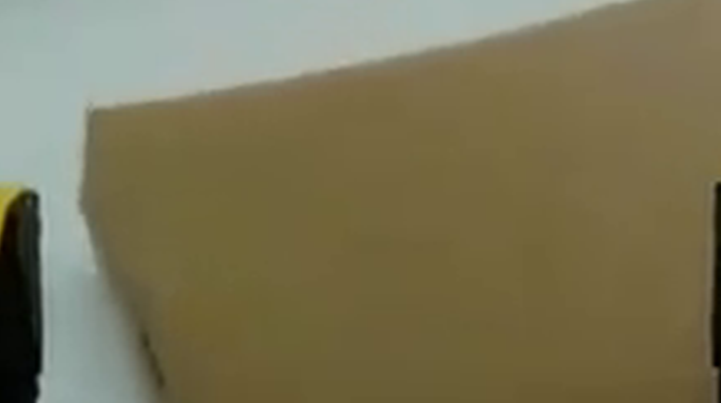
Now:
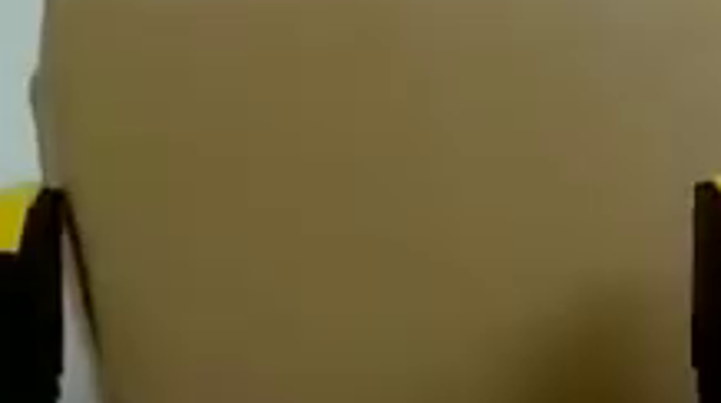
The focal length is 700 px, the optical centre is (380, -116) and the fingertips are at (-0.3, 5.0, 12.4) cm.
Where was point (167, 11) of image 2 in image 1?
[186, 127]
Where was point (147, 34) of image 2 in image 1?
[172, 147]
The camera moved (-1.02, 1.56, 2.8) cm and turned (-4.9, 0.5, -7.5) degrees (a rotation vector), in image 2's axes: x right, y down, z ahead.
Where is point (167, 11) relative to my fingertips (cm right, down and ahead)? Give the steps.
Match in image 1: (186, 127)
Lens distortion: too large to triangulate
Depth: about 14.2 cm
Right of the camera: about -4.5 cm
Down from the camera: about 2.7 cm
From the fingertips = (right, down, depth) - fingertips = (-4.5, 2.7, 14.2) - (-0.3, 5.0, 12.4) = (-4.2, -2.3, 1.8) cm
Would closing now pinch that exact spot? no
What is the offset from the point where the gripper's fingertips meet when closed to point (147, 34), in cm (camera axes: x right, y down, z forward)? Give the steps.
Match in image 1: (172, 147)
Lens distortion: too large to triangulate
Depth: about 13.5 cm
Right of the camera: about -4.8 cm
Down from the camera: about 3.1 cm
From the fingertips = (right, down, depth) - fingertips = (-4.8, 3.1, 13.5) - (-0.3, 5.0, 12.4) = (-4.5, -1.9, 1.1) cm
Would closing now pinch that exact spot? no
